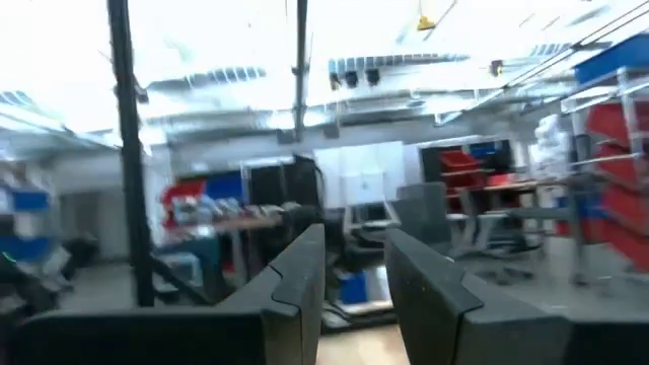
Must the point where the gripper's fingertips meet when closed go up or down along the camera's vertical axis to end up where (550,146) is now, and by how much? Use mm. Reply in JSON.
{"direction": "up", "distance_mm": 373}

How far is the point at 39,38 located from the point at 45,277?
13.735 feet

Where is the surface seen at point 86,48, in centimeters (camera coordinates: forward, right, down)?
(375.2, -276.1, -156.9)

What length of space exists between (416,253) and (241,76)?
465.5 cm

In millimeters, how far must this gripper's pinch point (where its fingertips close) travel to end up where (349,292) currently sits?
2120

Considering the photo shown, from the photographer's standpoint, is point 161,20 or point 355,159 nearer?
point 161,20

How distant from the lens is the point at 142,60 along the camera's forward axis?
154.23 inches

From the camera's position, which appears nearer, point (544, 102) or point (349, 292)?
point (349, 292)

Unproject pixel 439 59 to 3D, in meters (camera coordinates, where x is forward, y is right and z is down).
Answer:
(4.422, 1.532, -1.689)

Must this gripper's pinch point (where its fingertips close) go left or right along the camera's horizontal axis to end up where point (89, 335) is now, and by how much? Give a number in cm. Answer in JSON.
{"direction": "left", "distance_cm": 3.6}

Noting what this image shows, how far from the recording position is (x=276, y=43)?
3.950 m

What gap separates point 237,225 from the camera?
2603mm

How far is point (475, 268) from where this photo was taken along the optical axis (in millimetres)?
3633

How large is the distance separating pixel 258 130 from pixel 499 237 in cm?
370.5

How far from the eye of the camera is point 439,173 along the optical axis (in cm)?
473.5

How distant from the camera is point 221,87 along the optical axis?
449.2cm

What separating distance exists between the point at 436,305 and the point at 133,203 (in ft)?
2.526

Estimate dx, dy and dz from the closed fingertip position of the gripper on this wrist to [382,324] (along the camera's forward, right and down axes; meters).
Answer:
(0.648, 0.120, 0.307)

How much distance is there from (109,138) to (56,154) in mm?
789

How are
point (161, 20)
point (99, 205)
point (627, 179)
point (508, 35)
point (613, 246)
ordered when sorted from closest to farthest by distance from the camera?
point (627, 179) < point (613, 246) < point (161, 20) < point (508, 35) < point (99, 205)

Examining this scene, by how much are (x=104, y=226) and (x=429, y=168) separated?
15.959ft

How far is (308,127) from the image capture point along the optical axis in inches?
211.02

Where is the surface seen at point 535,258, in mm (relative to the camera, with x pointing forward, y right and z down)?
(3716, 2389, 840)

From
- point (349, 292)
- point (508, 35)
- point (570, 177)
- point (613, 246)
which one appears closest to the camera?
point (349, 292)

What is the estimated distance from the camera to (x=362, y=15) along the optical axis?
3.665 m

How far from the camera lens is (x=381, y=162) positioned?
4998 mm

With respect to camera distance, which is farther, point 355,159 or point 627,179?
point 355,159
